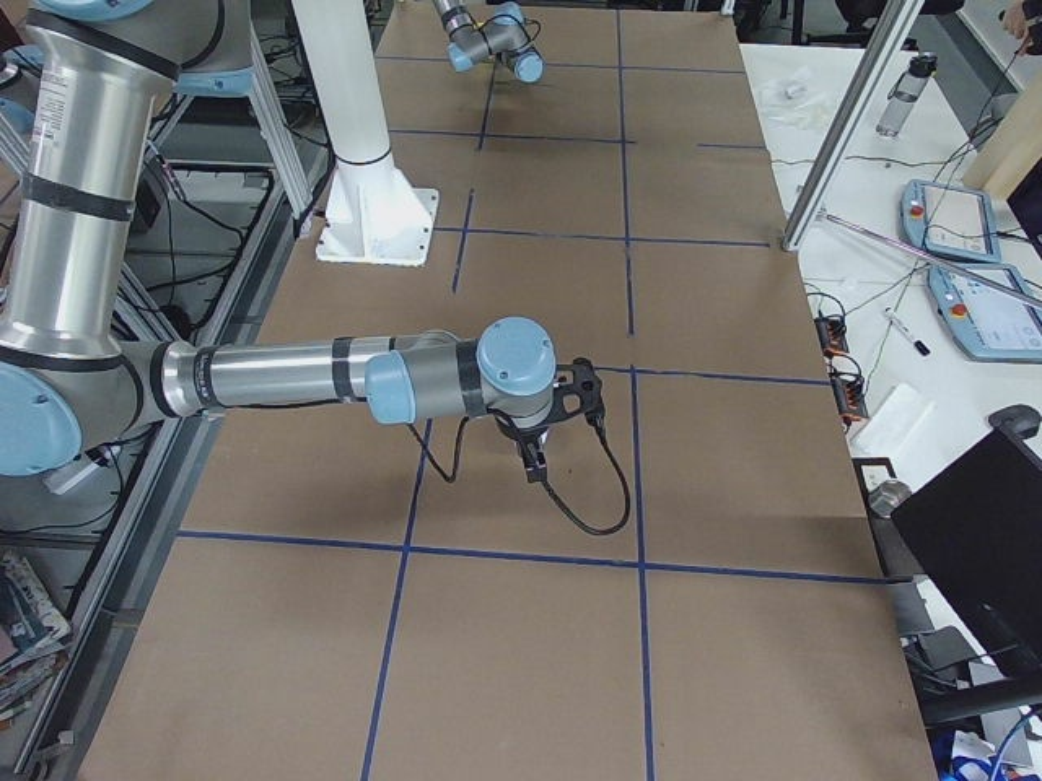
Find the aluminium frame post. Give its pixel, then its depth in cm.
(894, 28), 101.6 cm
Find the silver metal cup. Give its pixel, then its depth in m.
(888, 495), 1.100 m
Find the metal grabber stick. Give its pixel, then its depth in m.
(868, 233), 1.630 m
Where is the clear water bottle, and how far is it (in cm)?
(909, 87), 181.1 cm
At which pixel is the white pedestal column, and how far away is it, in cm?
(372, 213), 137.1 cm
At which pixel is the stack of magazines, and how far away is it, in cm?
(33, 632), 151.9 cm
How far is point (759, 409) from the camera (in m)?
1.19
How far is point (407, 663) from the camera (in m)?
0.92
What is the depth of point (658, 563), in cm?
100.9
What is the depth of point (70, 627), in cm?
160.8
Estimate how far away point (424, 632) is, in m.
0.95
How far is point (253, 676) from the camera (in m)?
0.91
